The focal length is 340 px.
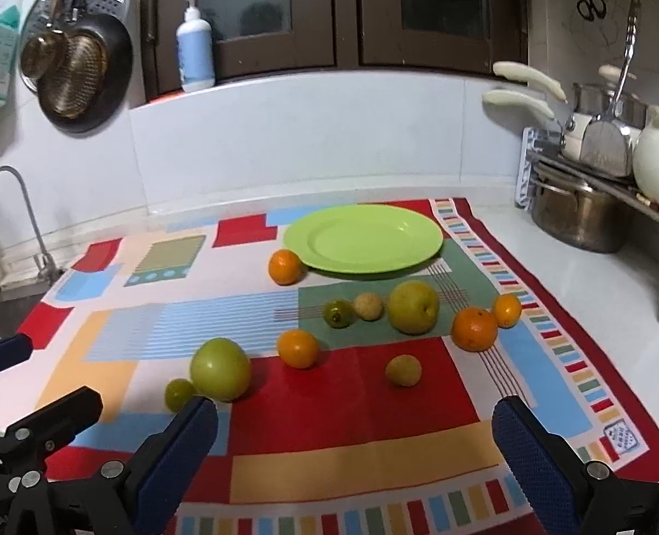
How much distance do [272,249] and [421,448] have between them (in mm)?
353

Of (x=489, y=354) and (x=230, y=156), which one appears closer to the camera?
(x=489, y=354)

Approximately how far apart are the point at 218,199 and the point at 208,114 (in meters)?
0.154

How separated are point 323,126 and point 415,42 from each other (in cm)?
25.1

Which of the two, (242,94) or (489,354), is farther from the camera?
(242,94)

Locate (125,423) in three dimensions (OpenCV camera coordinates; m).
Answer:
(-0.179, 0.128, 0.230)

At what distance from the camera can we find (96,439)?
21.2 centimetres

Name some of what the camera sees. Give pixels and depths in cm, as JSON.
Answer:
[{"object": "empty green plate", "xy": [364, 238], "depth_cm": 48.4}, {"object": "large green fruit", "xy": [220, 370], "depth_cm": 23.4}, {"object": "steel pot", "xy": [578, 216], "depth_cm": 42.5}]

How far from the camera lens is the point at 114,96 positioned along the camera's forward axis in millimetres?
443

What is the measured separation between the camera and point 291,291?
389 millimetres

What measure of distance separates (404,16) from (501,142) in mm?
308

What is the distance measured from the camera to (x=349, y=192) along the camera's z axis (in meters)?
0.579

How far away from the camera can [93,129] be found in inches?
18.85

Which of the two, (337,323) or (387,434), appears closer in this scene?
(387,434)

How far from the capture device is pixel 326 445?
0.213 meters

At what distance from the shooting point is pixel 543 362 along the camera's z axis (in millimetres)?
255

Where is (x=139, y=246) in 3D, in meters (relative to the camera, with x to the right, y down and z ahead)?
(-0.347, -0.045, 0.547)

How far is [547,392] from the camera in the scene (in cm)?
22.5
